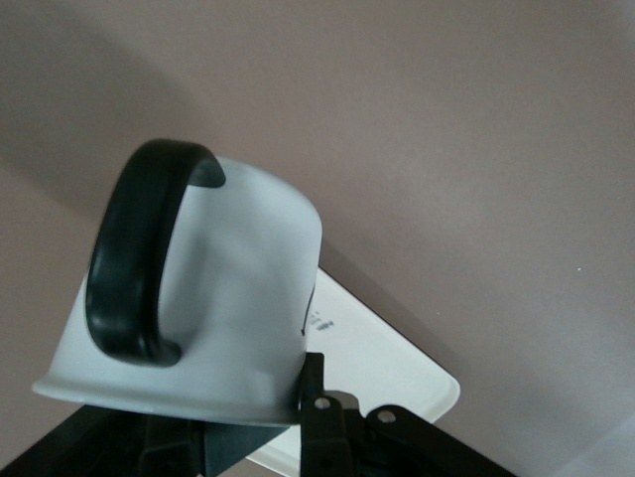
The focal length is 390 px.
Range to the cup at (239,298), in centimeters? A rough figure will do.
13 centimeters
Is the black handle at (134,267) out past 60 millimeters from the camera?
Yes
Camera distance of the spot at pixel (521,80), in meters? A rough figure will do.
0.31 meters
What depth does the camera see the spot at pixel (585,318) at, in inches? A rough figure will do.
17 inches
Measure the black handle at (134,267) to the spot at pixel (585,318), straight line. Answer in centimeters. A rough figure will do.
50 centimeters
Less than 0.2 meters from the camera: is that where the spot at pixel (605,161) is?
No
